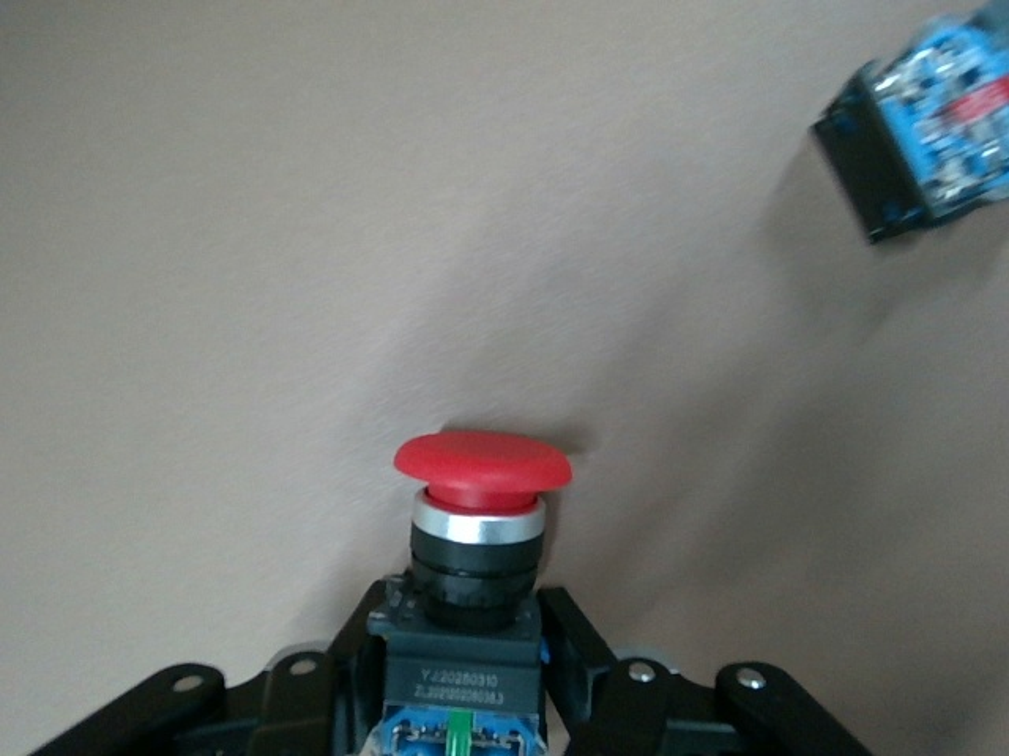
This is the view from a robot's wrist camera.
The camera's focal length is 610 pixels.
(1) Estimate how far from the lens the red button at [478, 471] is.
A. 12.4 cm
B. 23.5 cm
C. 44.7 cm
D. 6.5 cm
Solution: A. 12.4 cm
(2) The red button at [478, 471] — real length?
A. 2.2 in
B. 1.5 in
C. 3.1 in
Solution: B. 1.5 in
